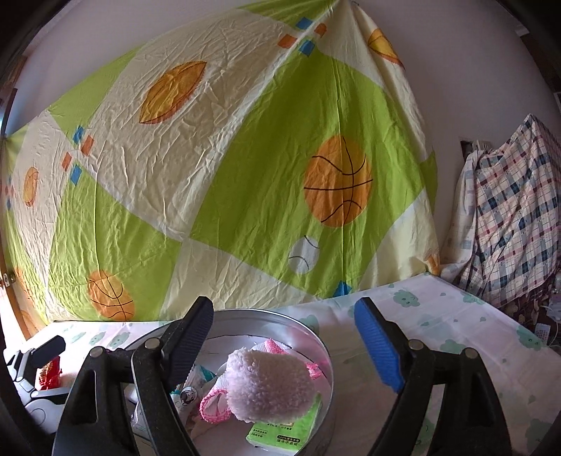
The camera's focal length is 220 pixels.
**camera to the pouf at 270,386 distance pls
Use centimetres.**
13

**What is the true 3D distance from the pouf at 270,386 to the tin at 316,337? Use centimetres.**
8

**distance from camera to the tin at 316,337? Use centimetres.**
20

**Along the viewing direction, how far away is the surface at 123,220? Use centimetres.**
33

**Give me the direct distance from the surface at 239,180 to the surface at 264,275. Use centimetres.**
18

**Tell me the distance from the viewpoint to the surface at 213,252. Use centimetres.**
39

